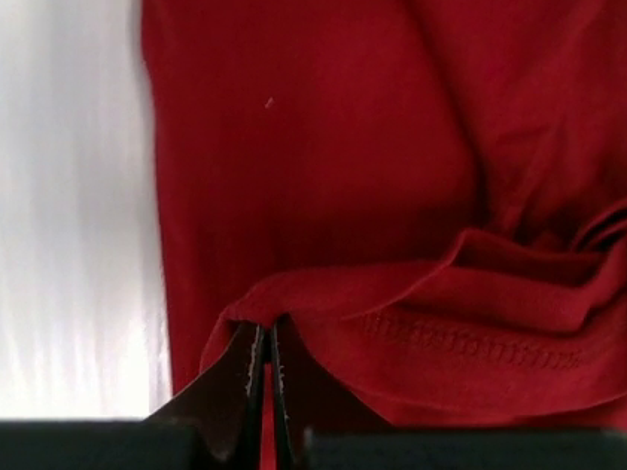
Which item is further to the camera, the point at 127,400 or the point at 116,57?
the point at 127,400

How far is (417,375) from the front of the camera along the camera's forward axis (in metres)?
0.16

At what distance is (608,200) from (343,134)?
0.284 ft

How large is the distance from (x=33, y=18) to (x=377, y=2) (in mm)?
90

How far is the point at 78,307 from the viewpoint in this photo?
168mm

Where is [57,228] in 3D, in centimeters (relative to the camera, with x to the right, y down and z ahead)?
(-7.4, -0.2, 16.1)

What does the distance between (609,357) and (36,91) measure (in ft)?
0.57

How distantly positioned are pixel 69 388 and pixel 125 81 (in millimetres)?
96

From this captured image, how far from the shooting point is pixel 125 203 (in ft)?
0.54

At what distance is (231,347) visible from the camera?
11.6 centimetres

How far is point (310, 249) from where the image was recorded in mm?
168

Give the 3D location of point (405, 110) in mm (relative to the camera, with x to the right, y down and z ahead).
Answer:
(25, -35, 166)

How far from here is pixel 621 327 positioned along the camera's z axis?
0.559 feet

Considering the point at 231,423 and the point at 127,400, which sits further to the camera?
the point at 127,400

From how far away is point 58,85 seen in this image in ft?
0.49

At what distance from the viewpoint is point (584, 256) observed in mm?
174

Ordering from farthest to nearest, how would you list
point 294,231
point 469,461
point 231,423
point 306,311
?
point 294,231, point 306,311, point 231,423, point 469,461

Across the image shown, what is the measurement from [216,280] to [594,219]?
112 mm

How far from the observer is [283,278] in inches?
5.62

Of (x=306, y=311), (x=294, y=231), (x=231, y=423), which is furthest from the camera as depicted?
(x=294, y=231)

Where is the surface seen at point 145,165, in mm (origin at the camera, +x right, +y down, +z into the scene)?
(-48, -20, 162)

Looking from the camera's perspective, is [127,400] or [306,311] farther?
[127,400]

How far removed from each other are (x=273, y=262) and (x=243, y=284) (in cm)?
1.1
